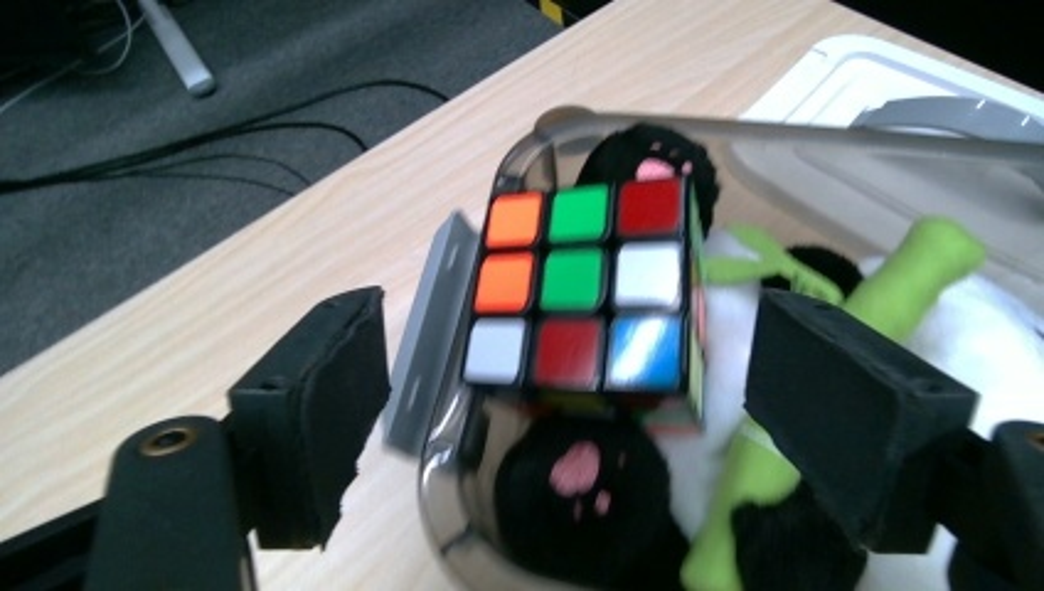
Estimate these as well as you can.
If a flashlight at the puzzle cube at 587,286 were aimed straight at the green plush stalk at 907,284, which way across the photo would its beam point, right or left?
right
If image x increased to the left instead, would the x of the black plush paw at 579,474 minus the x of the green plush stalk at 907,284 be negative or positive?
positive
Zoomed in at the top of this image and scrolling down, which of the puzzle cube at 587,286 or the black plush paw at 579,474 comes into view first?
the puzzle cube
